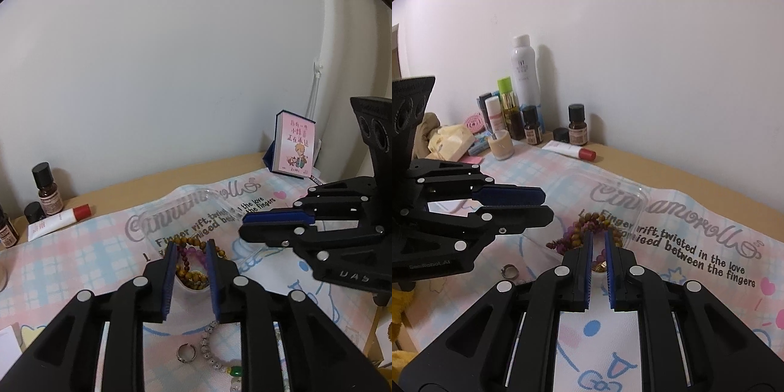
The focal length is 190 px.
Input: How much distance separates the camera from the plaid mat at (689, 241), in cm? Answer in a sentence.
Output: The plaid mat at (689, 241) has a depth from the camera of 19.7 cm.
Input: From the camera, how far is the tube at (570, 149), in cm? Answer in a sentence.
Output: The tube at (570, 149) lies at roughly 32.9 cm from the camera.
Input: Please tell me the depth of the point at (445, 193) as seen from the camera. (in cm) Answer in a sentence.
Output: The distance from the camera to the point at (445, 193) is 11.9 cm.
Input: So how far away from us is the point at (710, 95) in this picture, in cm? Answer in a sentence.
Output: The image puts the point at (710, 95) at a depth of 20.6 cm.
